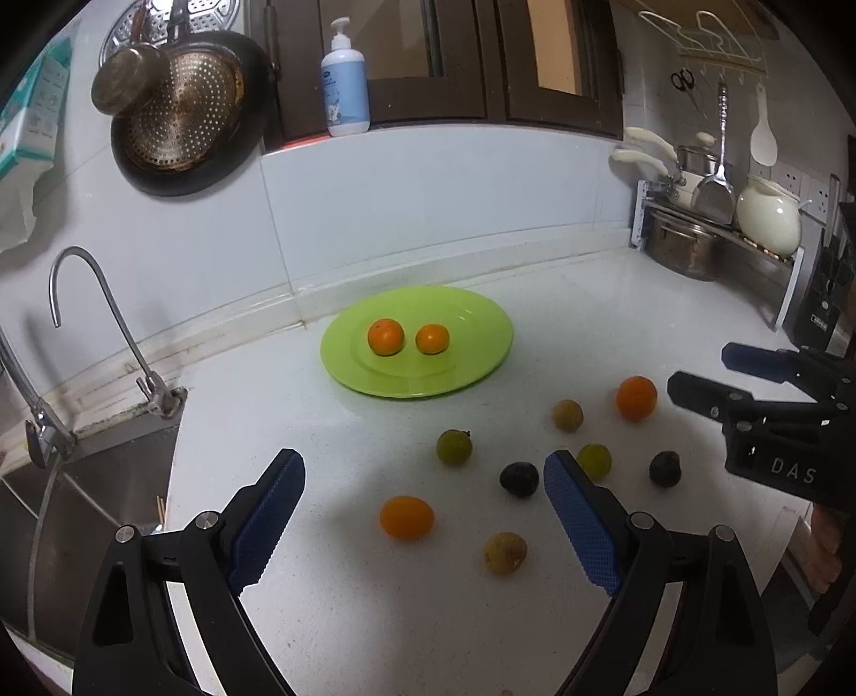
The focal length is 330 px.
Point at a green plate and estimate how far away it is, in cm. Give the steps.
Pixel: (476, 322)
Edges: (320, 350), (512, 333)
Span in pixels = sqrt((512 - 320)**2 + (350 - 333)**2) = 193 px
Actual span ~ 21.8 cm
Distance from the camera = focal length * actual span / span in pixels = 330 * 21.8 / 193 = 37.3 cm
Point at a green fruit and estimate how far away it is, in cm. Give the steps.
Pixel: (453, 445)
Edges: (437, 444), (472, 451)
Span in pixels = sqrt((472 - 437)**2 + (451 - 444)**2) = 36 px
Actual span ~ 2.8 cm
Distance from the camera = focal length * actual span / span in pixels = 330 * 2.8 / 36 = 25.7 cm
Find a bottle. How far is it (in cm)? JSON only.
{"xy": [343, 121], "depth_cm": 33.9}
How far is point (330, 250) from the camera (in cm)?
42.9
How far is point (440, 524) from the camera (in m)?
0.21
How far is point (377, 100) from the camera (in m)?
0.38
